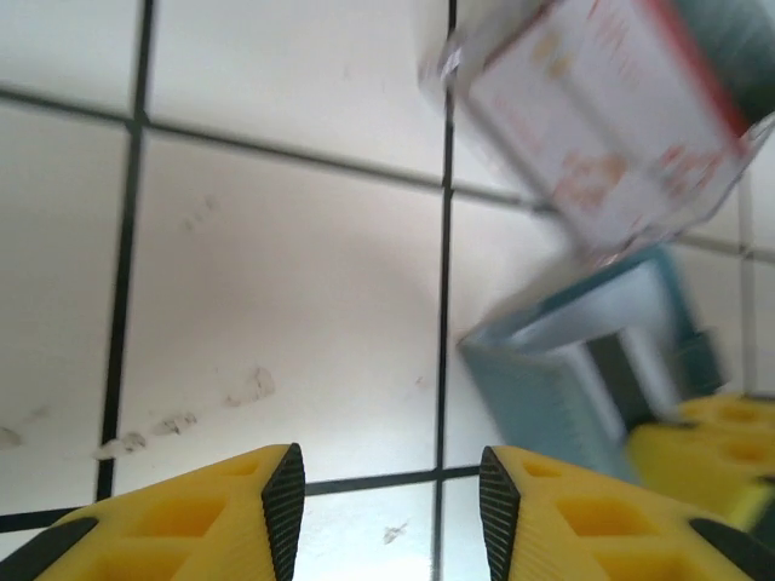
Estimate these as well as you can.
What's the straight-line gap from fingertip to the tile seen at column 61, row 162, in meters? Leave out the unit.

0.109

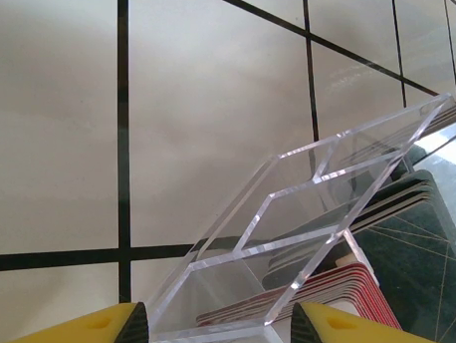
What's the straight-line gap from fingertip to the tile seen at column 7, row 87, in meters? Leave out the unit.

0.081

